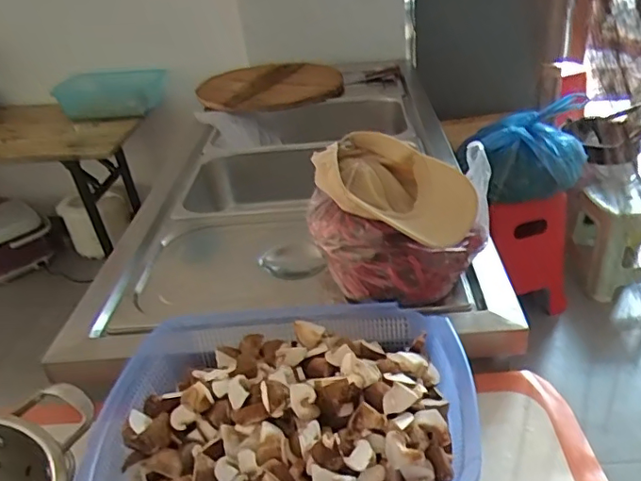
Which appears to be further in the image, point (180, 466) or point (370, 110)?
point (370, 110)

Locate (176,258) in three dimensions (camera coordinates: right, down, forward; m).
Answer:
(-0.227, 0.029, 0.903)

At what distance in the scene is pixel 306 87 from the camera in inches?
59.71

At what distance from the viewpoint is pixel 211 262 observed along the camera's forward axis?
91.1 cm

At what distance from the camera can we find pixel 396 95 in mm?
1520

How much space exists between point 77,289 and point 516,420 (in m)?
1.735

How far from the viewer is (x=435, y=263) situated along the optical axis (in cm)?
76.7

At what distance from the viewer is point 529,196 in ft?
5.103

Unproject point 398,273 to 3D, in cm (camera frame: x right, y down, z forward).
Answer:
(10.7, 4.5, 76.0)

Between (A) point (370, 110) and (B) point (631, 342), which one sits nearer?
(A) point (370, 110)

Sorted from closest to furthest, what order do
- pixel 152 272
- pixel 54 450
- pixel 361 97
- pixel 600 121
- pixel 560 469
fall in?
1. pixel 54 450
2. pixel 560 469
3. pixel 152 272
4. pixel 361 97
5. pixel 600 121

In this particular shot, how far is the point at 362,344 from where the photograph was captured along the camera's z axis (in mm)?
674

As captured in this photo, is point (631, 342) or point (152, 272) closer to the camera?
point (152, 272)

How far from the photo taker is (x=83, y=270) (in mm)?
2056

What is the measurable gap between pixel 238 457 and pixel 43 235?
1.704 meters

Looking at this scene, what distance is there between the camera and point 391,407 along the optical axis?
1.850ft

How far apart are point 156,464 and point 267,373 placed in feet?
0.453

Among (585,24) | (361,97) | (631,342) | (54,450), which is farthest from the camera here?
(585,24)

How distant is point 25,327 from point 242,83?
43.70 inches

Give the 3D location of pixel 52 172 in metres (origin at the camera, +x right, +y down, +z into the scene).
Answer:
(-0.803, -0.206, 1.739)

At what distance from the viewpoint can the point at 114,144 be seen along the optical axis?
5.335 feet

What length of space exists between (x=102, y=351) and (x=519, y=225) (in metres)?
1.320

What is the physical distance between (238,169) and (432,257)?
2.013 ft
